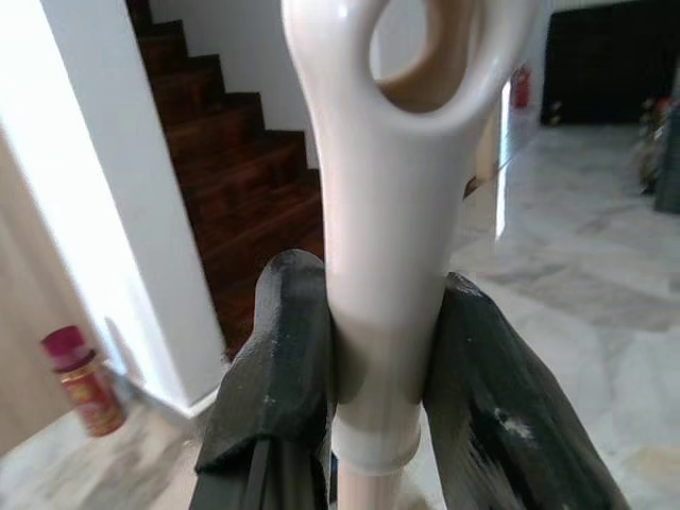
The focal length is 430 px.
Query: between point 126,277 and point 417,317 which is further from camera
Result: point 126,277
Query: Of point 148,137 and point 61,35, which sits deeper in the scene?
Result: point 148,137
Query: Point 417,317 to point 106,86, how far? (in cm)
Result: 89.9
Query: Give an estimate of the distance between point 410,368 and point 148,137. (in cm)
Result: 91.2
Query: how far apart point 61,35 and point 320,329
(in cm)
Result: 88.3
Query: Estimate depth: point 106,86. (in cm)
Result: 78.3
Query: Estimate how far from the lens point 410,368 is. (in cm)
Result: 7.8
